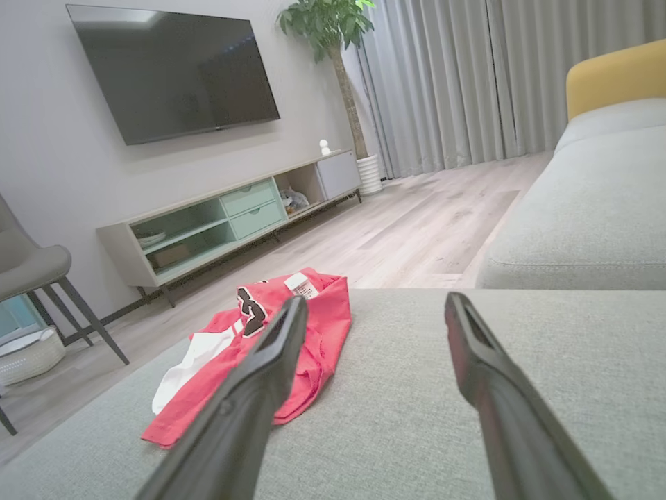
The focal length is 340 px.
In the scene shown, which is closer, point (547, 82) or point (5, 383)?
point (5, 383)

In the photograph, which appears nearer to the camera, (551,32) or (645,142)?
(645,142)

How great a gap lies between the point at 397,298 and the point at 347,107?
324.1 cm

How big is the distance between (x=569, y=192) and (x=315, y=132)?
2.91 meters

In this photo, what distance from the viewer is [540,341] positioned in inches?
10.38

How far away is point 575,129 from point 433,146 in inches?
85.50

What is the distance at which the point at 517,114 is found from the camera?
3113 millimetres

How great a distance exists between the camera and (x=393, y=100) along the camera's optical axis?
12.459 ft

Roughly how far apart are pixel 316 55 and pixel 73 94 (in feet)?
6.62

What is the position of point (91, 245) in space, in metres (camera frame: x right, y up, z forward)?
(-1.308, 0.020, 1.989)

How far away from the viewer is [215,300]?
1864 mm

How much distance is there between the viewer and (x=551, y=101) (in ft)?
9.56

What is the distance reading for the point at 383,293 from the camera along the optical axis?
1.596ft

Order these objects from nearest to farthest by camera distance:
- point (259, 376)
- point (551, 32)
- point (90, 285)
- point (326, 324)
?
1. point (259, 376)
2. point (326, 324)
3. point (90, 285)
4. point (551, 32)

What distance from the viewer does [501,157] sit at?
3.32m

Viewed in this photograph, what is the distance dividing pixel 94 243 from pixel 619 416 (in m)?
2.35

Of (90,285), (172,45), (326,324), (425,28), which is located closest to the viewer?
(326,324)

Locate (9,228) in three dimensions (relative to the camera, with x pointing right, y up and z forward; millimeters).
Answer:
(-1195, 79, 1361)

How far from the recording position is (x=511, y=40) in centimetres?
294.1

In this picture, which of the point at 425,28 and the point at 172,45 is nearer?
the point at 172,45

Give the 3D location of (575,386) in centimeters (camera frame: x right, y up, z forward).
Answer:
(16.6, -9.3, 20.8)

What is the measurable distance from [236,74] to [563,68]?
2664 millimetres

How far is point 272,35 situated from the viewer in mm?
3002
